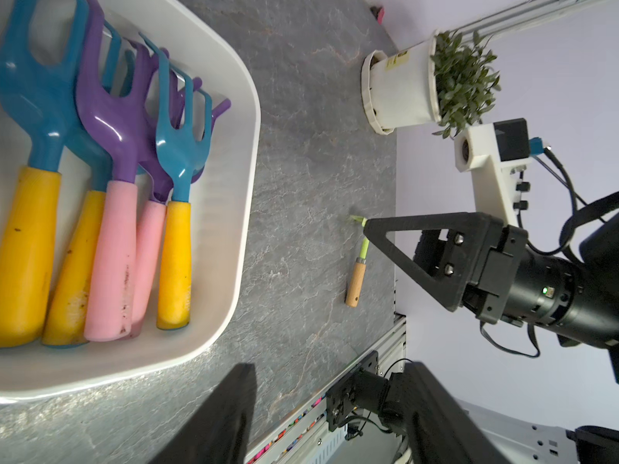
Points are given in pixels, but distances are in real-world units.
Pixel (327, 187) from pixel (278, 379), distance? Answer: 11.2 in
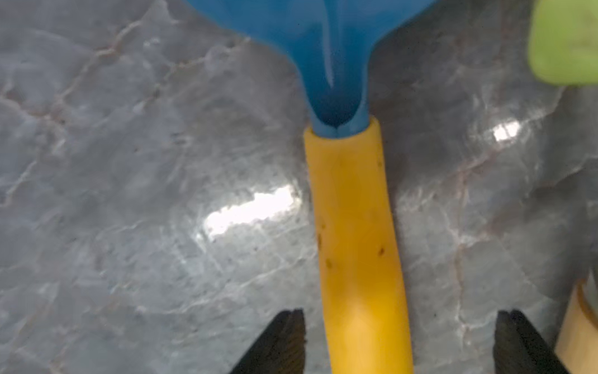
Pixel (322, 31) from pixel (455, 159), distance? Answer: 1.9 in
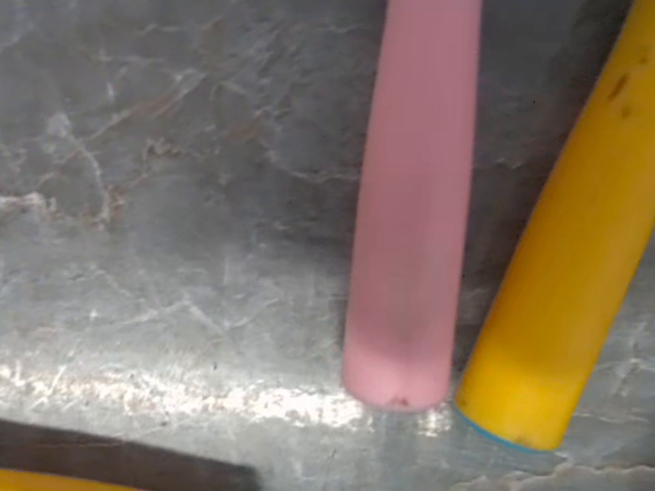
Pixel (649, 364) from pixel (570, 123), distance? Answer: 2.5 in
